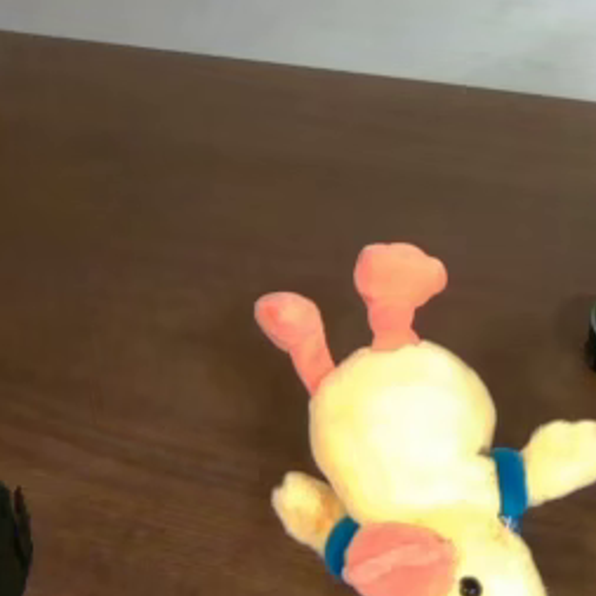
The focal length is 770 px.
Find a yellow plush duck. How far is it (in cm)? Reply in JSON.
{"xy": [408, 524], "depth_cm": 22.7}
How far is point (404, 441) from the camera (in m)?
0.25
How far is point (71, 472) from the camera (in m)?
0.30
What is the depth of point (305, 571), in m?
0.27
